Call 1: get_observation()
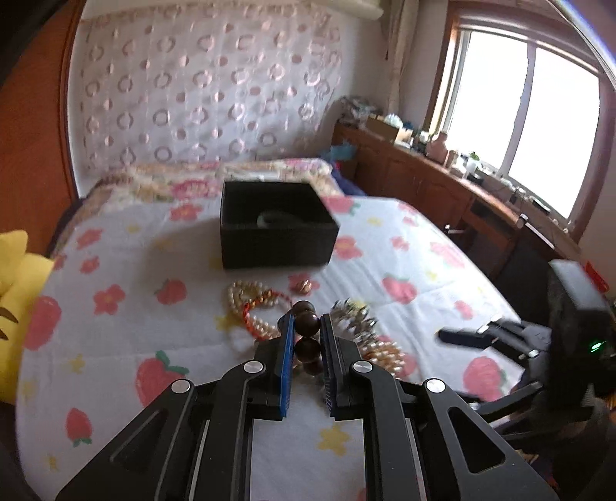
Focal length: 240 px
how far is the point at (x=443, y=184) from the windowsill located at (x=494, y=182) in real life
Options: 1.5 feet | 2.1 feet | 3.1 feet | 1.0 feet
1.5 feet
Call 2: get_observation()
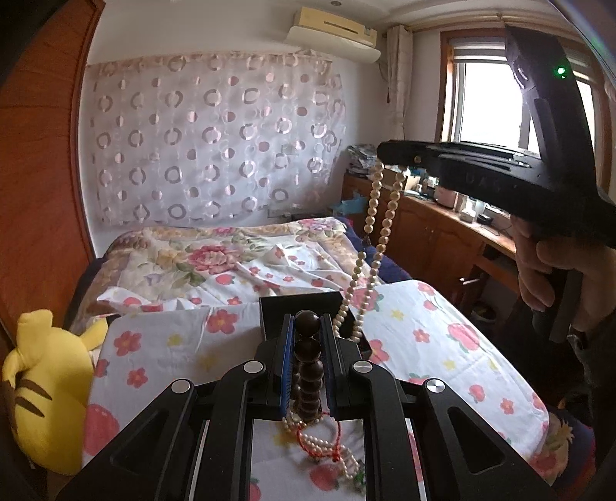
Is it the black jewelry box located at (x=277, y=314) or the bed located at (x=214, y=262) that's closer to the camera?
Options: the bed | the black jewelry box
the black jewelry box
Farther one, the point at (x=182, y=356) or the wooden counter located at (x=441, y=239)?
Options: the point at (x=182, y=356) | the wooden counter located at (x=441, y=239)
the wooden counter located at (x=441, y=239)
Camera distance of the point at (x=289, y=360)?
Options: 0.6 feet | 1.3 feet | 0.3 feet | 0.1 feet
0.3 feet
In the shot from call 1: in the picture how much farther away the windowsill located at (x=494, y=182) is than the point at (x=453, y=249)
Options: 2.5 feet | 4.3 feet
2.5 feet
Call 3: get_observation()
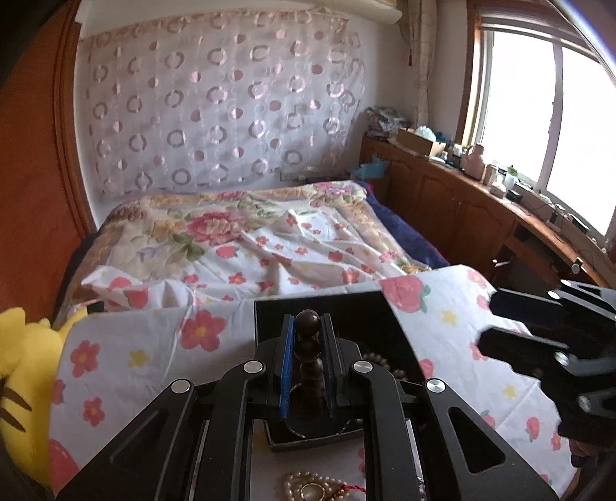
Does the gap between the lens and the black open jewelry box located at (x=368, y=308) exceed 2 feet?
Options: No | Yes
No
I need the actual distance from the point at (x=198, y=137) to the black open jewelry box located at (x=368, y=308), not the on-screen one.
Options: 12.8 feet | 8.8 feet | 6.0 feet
6.0 feet
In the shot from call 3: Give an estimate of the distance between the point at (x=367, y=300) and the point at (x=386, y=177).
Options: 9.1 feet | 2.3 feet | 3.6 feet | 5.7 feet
5.7 feet
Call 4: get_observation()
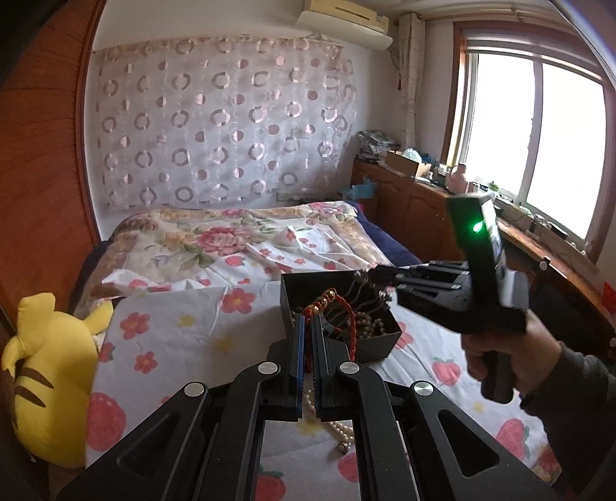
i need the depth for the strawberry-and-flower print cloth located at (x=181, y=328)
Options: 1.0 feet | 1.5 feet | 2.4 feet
1.0 feet
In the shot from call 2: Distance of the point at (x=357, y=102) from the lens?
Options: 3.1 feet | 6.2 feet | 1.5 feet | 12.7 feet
6.2 feet
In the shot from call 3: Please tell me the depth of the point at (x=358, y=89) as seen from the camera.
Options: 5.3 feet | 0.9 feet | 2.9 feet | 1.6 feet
5.3 feet
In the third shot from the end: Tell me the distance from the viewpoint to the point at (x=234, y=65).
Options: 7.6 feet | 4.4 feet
4.4 feet
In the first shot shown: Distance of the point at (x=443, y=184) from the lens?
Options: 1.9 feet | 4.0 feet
4.0 feet
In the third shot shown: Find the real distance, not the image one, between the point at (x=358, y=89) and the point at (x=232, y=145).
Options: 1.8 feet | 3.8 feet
3.8 feet
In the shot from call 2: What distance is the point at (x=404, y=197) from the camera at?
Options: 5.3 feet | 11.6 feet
5.3 feet
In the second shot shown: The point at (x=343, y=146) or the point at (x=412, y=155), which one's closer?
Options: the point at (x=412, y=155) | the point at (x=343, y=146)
the point at (x=412, y=155)
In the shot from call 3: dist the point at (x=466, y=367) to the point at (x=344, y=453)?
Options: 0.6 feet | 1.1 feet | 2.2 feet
0.6 feet
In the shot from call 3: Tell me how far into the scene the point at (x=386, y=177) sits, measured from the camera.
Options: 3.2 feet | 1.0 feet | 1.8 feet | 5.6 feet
5.6 feet
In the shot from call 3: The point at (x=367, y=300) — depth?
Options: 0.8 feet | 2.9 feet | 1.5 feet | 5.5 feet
0.8 feet
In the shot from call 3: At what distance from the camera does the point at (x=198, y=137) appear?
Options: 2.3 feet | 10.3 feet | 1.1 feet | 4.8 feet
4.8 feet
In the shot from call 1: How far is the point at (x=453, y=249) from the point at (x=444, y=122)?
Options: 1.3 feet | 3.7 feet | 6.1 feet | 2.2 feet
6.1 feet
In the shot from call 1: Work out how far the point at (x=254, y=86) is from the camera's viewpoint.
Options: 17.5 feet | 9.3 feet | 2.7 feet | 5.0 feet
5.0 feet
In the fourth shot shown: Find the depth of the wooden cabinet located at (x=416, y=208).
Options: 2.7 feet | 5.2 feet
5.2 feet
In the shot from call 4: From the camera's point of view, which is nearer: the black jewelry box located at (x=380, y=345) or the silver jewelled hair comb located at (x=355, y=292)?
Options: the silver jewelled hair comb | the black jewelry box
the black jewelry box
